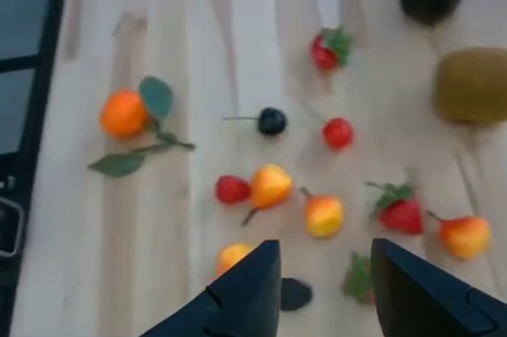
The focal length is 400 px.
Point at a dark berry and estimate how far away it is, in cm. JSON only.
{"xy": [295, 294], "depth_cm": 27.3}
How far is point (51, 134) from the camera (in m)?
0.363
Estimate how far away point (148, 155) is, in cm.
34.5
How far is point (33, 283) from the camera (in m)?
0.309
